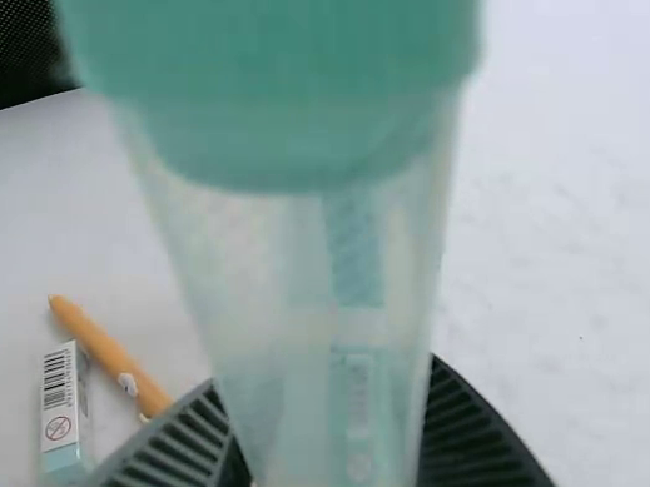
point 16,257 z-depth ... 12.2 inches
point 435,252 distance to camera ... 11.2 inches
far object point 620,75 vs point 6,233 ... Point 620,75
